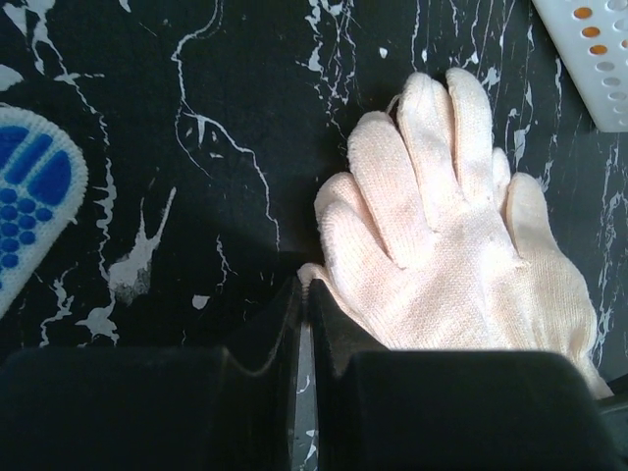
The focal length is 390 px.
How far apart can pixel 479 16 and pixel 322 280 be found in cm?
16.3

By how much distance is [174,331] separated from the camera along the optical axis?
128 millimetres

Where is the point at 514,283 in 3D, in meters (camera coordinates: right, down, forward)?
(0.112, 0.024, 0.206)

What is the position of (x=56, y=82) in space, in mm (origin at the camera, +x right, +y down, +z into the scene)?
(-67, -42, 101)

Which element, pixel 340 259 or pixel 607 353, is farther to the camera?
pixel 607 353

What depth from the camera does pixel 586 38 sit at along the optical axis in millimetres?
221

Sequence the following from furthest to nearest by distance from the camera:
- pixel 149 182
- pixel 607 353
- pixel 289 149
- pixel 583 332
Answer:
pixel 607 353 > pixel 583 332 > pixel 289 149 > pixel 149 182

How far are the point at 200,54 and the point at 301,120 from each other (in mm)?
42

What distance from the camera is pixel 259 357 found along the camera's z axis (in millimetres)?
74

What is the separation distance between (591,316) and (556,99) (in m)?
0.145

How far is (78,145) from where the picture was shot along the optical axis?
10.6 centimetres

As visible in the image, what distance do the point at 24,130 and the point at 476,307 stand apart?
0.618 feet

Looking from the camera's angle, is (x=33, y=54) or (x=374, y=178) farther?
(x=374, y=178)

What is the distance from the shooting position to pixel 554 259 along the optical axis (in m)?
0.204

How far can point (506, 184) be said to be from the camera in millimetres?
215

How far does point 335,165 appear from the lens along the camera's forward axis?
0.514ft

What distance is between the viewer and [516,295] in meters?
0.205

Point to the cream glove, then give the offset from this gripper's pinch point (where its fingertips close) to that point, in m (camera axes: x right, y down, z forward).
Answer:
(442, 265), offset (0.064, -0.006, 0.029)
